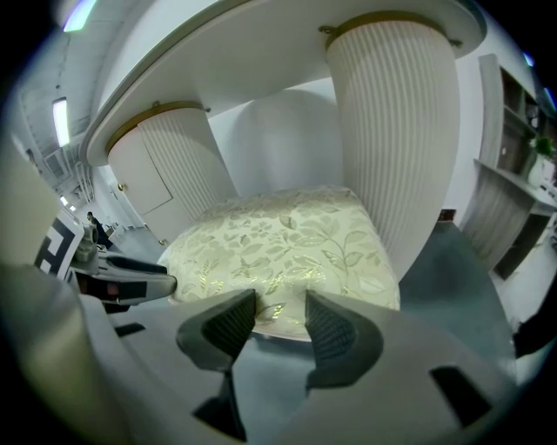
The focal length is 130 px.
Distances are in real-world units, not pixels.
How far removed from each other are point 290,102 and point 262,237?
0.624m

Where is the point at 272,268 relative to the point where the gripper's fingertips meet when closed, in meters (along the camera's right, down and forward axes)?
(0.001, -0.011, 0.010)

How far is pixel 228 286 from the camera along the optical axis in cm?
11.6

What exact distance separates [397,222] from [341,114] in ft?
0.850

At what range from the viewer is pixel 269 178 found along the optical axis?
2.307ft

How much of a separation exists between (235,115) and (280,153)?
30.7cm

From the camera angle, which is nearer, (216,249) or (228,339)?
(228,339)

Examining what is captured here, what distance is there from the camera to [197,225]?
18.9 centimetres

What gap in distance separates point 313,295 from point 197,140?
0.456 m

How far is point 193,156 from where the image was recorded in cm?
30.9

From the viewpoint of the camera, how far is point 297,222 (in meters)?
0.144

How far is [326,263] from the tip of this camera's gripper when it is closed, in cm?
5.3

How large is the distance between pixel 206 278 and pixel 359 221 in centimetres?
17.9

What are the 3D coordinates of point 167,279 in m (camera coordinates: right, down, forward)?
(-0.133, 0.067, 0.122)

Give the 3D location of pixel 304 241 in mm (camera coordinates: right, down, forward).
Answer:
(25, 17, 128)

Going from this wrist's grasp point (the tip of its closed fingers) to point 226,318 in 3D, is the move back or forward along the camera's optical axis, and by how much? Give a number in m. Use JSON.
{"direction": "back", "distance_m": 0.037}

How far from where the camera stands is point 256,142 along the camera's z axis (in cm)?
59.3

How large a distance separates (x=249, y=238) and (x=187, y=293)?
0.099 meters

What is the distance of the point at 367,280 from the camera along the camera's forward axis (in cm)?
9.9

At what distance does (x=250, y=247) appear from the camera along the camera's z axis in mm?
135

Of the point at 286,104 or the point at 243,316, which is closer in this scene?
the point at 243,316

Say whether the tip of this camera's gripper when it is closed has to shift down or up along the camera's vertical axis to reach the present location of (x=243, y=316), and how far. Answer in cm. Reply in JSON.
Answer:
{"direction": "down", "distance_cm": 2.0}

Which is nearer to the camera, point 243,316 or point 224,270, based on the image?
point 243,316

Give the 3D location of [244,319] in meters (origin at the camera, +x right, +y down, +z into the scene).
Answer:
(-0.027, 0.077, 0.090)

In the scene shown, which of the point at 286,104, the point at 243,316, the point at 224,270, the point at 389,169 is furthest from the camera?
the point at 286,104

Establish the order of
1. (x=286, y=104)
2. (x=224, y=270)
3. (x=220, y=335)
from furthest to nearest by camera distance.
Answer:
(x=286, y=104) > (x=224, y=270) > (x=220, y=335)

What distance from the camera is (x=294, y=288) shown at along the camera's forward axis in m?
0.105
